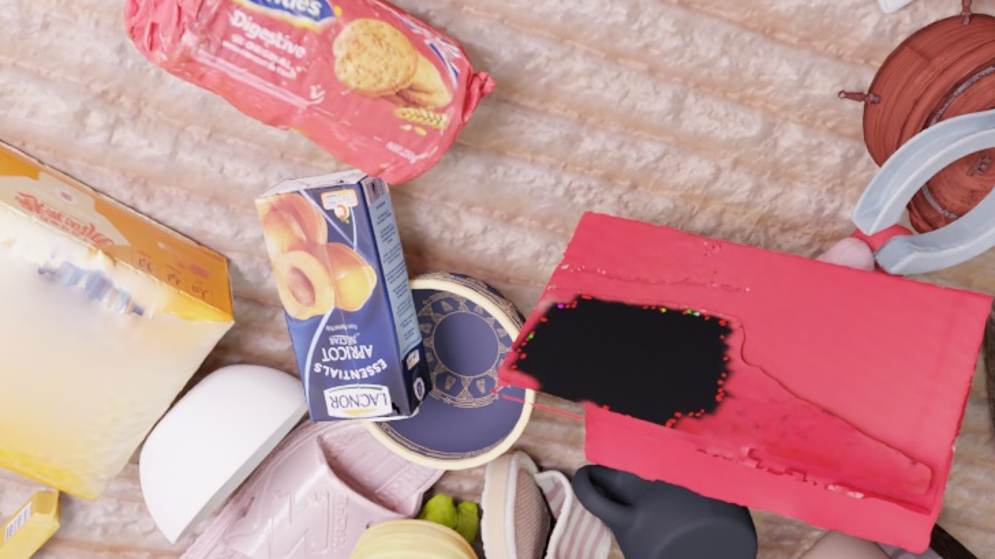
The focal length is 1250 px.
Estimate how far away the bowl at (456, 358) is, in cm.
71.6
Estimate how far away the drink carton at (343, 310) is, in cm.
66.3
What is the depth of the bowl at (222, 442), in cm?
70.2
